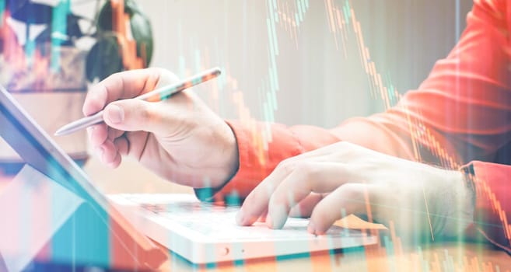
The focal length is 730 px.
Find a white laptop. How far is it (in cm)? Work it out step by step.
Pixel: (223, 231)
Endpoints: (113, 203), (375, 242)
Apparent span = √((375 - 113)² + (242 - 203)²) = 265 px
Physical span ≈ 23.0 cm
Distance from the camera = focal length · physical span / apparent span = 730 · 23.0 / 265 = 63.4 cm
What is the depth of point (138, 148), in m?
0.925
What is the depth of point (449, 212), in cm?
70.0
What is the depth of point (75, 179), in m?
0.571
